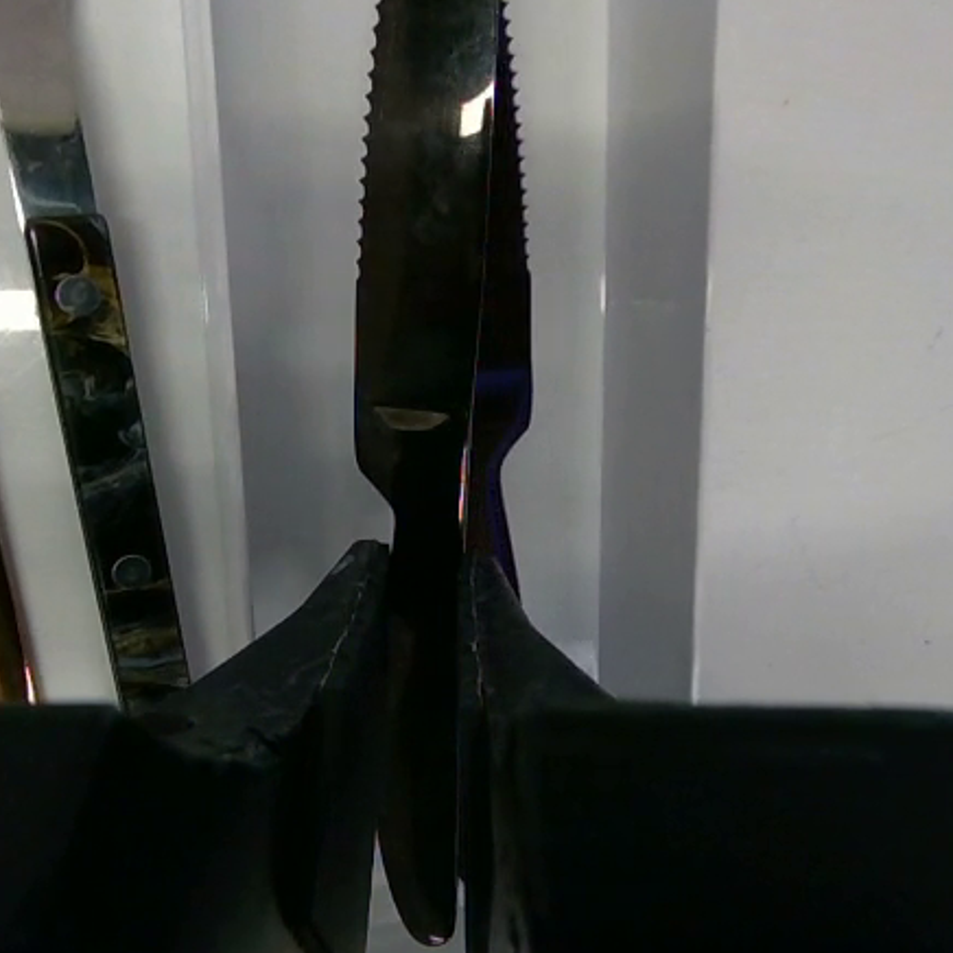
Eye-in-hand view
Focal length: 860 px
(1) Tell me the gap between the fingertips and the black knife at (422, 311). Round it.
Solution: about 0.04 meters
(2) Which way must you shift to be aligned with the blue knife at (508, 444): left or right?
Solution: right
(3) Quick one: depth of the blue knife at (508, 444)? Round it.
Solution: about 0.15 meters
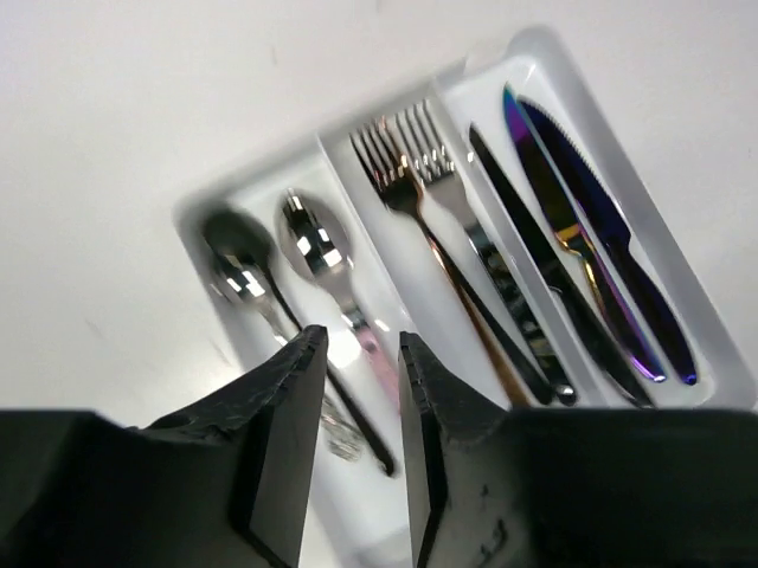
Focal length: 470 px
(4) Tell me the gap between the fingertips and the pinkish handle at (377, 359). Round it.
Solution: about 0.15 meters
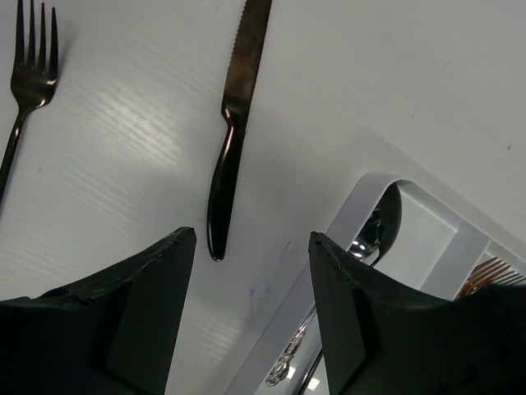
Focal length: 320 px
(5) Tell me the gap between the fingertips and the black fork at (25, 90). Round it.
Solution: about 0.17 meters
